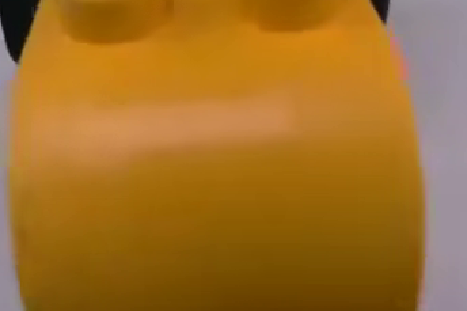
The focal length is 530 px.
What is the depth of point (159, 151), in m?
0.044
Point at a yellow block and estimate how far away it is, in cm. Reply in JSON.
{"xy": [217, 173], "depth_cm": 4.4}
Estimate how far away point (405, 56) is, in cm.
15.5
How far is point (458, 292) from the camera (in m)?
0.109
